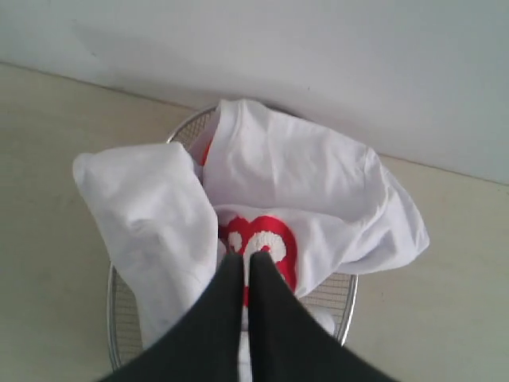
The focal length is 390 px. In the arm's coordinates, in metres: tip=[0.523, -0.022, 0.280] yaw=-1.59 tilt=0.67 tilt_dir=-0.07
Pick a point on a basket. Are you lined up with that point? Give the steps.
Basket: at (335, 296)
Going straight down, the gripper lands at: (234, 294)
Error right in the image ≈ 0.099 m
Error up in the image ≈ 0.000 m
Image right, in the arm's axes = (cos(yaw), sin(yaw)) = (cos(-1.59), sin(-1.59)) = (-0.019, -1.000)
Image up, in the arm's axes = (-sin(yaw), cos(yaw)) = (1.000, -0.019)
Move = error right × image right + error up × image up = 0.099 × (-0.019, -1.000) + 0.000 × (1.000, -0.019) = (-0.002, -0.099) m
New position = tip + move = (0.523, -0.022) + (-0.002, -0.099) = (0.521, -0.121) m
Length of the move = √((-0.002)² + (-0.099)²) = 0.099 m
Lined up (within 0.02 m)? 0.099 ≥ 0.02, so no
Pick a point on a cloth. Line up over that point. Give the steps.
Cloth: at (144, 195)
Going straight down, the gripper lands at: (234, 294)
Error right in the image ≈ -0.070 m
Error up in the image ≈ 0.067 m
Image right, in the arm's axes = (cos(yaw), sin(yaw)) = (cos(-1.59), sin(-1.59)) = (-0.019, -1.000)
Image up, in the arm's axes = (-sin(yaw), cos(yaw)) = (1.000, -0.019)
Move = error right × image right + error up × image up = -0.070 × (-0.019, -1.000) + 0.067 × (1.000, -0.019) = (0.068, 0.069) m
New position = tip + move = (0.523, -0.022) + (0.068, 0.069) = (0.591, 0.047) m
Length of the move = √(0.068² + 0.069²) = 0.097 m
Lined up to begin with (within 0.02 m)? 0.097 ≥ 0.02, so no
